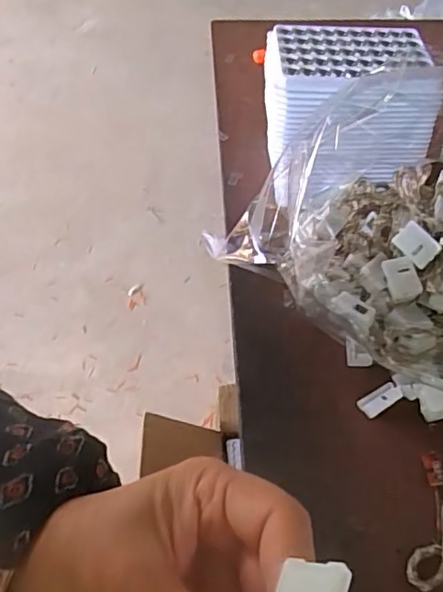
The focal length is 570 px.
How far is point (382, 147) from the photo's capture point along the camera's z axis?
43.5 cm

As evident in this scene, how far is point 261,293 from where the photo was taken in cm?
44.0

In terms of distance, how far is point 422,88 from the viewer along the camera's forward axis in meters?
0.390

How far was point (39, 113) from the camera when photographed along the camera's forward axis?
5.857ft

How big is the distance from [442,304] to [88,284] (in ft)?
3.794

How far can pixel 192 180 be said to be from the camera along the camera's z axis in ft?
5.327

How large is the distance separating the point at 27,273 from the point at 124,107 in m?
0.721

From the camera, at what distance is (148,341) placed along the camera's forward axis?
1.297 m

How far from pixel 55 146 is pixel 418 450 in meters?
1.608

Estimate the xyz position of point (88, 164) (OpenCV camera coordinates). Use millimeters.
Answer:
(-386, -389, 1705)

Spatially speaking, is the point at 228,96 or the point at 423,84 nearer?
the point at 423,84

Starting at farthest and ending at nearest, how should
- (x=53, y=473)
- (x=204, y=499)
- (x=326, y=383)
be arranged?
(x=326, y=383) → (x=53, y=473) → (x=204, y=499)

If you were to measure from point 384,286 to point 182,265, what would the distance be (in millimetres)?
1082

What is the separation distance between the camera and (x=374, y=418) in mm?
367

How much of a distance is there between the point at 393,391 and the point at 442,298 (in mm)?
71

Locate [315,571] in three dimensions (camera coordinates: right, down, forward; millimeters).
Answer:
(27, 76, 165)

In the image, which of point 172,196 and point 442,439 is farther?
point 172,196

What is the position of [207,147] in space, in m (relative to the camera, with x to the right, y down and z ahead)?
(-0.040, -0.451, 1.706)

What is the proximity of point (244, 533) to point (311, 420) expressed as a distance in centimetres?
17.5

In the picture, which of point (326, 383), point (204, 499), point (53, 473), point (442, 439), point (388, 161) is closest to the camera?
point (204, 499)

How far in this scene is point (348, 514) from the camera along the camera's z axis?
33.5 centimetres

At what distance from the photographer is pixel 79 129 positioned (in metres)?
1.792

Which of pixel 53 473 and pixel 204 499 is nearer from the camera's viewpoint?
pixel 204 499
